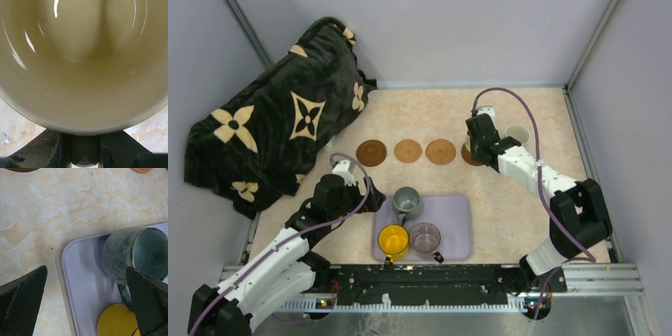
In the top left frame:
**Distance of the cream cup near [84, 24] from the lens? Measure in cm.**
13.8

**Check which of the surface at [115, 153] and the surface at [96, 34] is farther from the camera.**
surface at [96, 34]

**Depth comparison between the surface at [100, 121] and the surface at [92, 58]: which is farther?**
surface at [92, 58]

